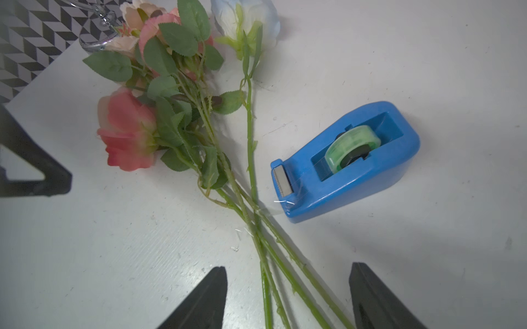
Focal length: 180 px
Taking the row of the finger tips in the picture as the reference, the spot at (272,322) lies below it.
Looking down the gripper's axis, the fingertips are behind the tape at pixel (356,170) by 67 millimetres.
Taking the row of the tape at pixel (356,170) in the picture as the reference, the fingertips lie below it.
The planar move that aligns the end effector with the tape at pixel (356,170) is 64 millimetres to the right and 21 millimetres up.
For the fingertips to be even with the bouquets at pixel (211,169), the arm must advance 112 millimetres.
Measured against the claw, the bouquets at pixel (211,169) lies left.
